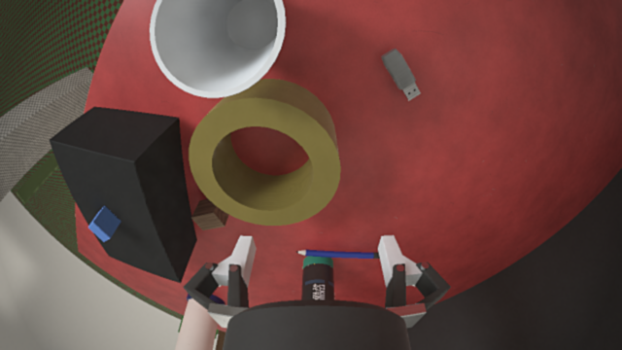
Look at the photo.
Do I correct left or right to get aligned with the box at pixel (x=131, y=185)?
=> left
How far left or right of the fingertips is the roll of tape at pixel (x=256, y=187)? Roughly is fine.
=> left: 5 cm
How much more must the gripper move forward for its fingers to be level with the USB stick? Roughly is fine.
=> 8 cm
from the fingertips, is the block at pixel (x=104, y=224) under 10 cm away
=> nope
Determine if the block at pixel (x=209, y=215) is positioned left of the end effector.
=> yep
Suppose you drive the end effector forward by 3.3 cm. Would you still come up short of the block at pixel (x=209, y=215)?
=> yep
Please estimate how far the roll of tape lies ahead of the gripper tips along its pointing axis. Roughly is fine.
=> 7 cm
